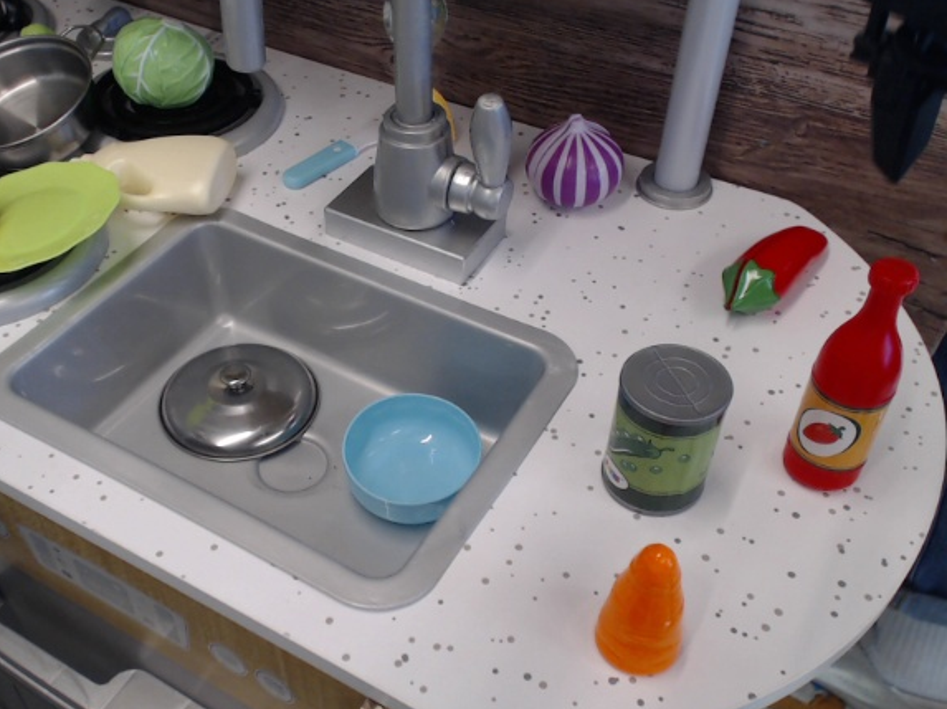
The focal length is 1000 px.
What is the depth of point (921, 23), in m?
0.33
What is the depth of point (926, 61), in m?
0.34
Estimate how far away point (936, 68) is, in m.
0.34
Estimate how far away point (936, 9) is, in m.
0.33
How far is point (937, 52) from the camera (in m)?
0.34
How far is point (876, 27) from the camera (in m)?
0.35
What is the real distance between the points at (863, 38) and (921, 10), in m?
0.03
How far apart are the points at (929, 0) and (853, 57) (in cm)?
3.2
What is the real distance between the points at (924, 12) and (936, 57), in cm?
2.0
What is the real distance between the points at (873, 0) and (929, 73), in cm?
3.2
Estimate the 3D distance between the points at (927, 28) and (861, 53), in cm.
3.0
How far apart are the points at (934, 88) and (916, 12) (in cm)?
3.0
